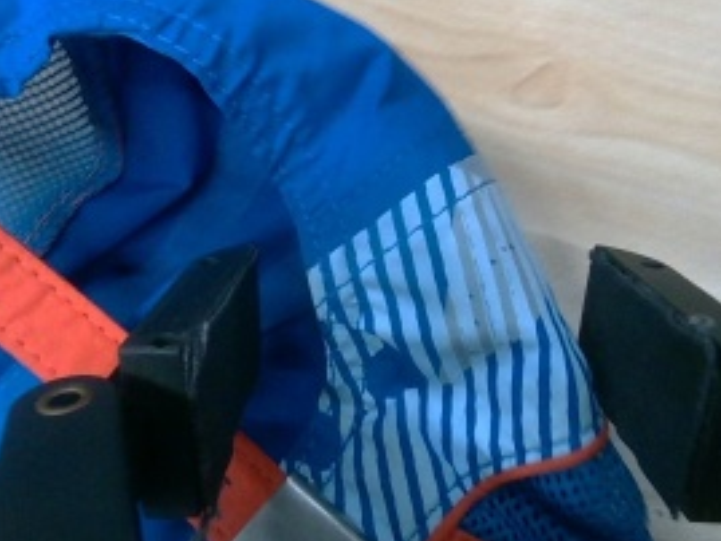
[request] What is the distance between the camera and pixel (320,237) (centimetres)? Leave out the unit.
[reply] 8.3
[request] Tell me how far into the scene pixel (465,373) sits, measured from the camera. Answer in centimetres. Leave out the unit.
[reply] 8.0
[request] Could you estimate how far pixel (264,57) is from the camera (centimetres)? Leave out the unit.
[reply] 8.5
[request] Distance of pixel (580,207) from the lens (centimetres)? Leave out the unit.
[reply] 12.6
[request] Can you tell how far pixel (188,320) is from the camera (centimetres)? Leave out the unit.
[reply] 7.3
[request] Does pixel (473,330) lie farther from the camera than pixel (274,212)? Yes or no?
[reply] No.
